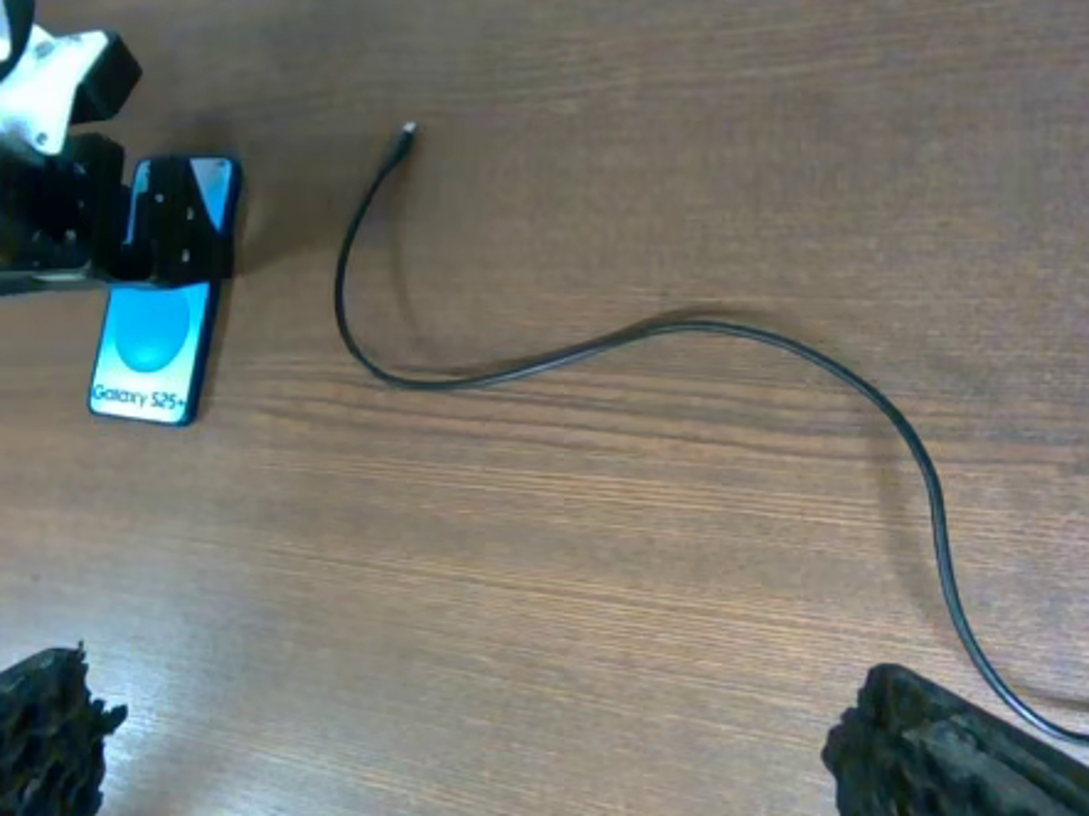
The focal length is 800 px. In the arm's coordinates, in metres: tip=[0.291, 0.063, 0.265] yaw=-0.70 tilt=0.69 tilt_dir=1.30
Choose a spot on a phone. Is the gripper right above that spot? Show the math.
Phone: at (158, 321)
Going straight down, the gripper lands at: (683, 594)
Error right in the image ≈ -0.287 m
Error up in the image ≈ 0.148 m
Image right, in the arm's axes = (cos(yaw), sin(yaw)) = (cos(-0.70), sin(-0.70)) = (0.765, -0.644)
Image up, in the arm's axes = (-sin(yaw), cos(yaw)) = (0.644, 0.765)
Move = error right * image right + error up * image up = -0.287 * (0.765, -0.644) + 0.148 * (0.644, 0.765) = (-0.124, 0.298) m
Target = tip + move = (0.291, 0.063) + (-0.124, 0.298) = (0.167, 0.361) m
Length of the move = sqrt((-0.124)^2 + 0.298^2) = 0.323 m
Lined up (within 0.02 m)? 0.323 >= 0.02, so no
